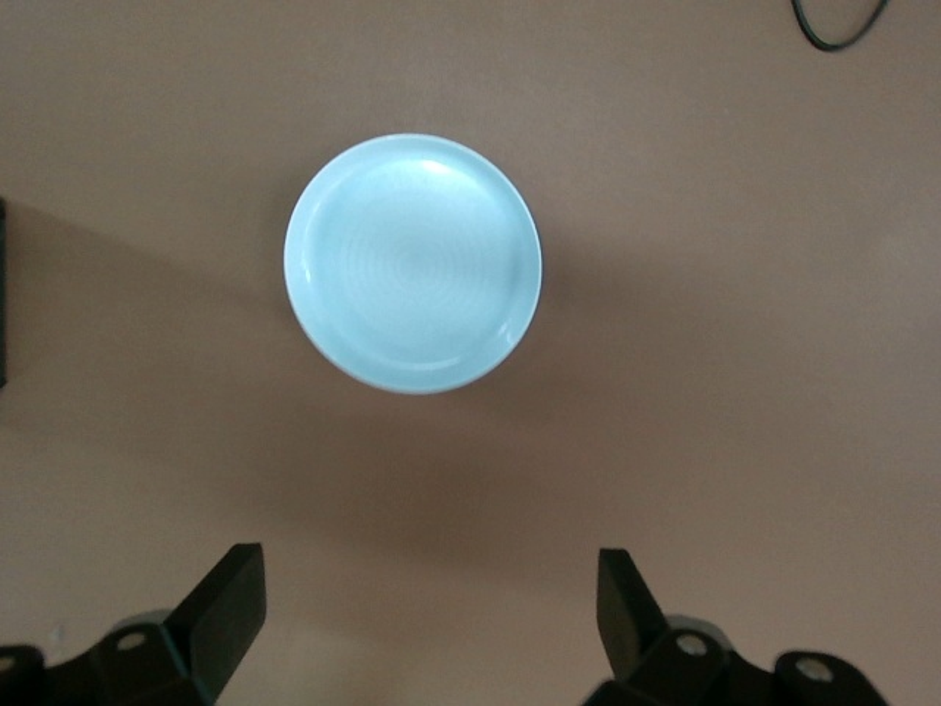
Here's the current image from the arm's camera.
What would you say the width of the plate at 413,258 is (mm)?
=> Approx. 186 millimetres
